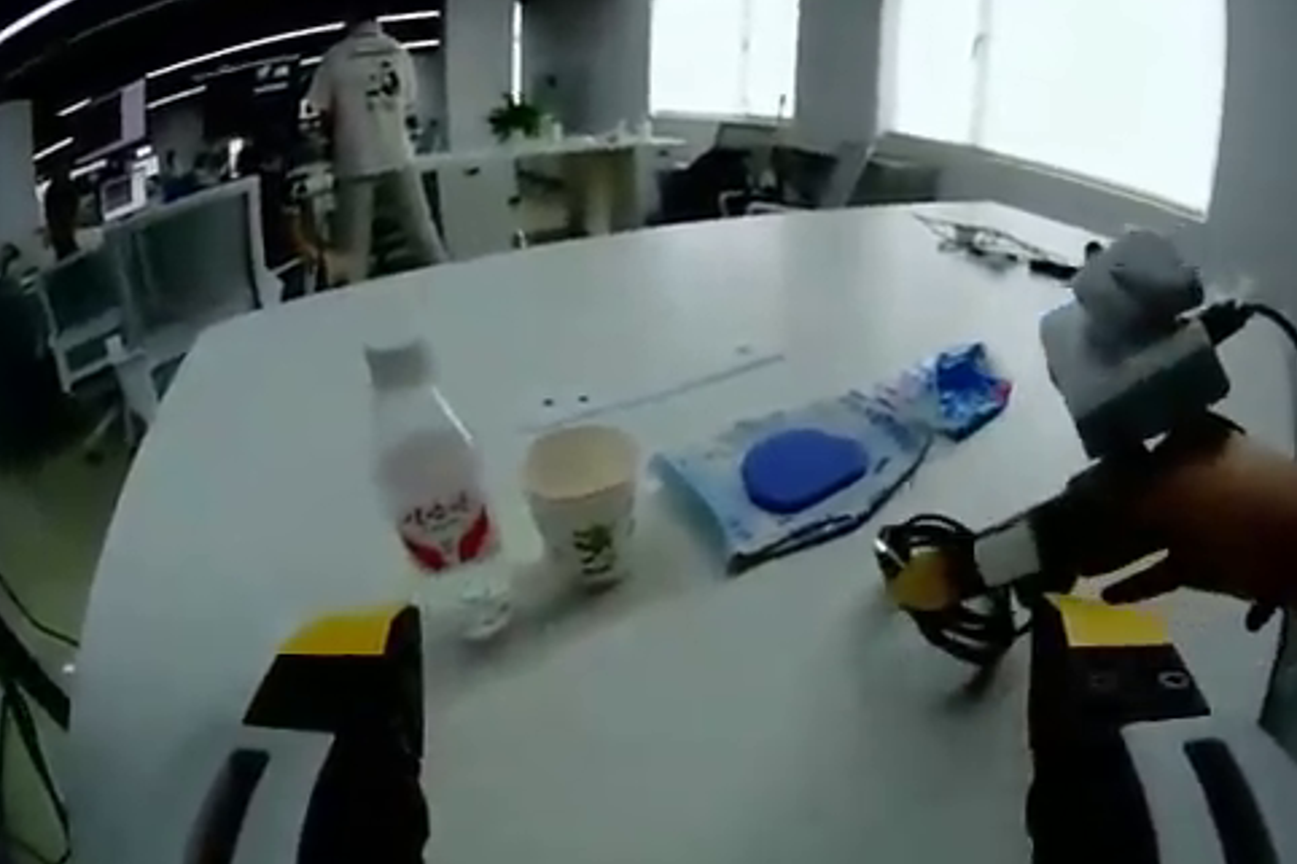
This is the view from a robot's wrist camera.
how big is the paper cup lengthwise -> approximately 9.3 cm
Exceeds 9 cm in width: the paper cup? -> no
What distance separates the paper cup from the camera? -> approximately 31.6 cm
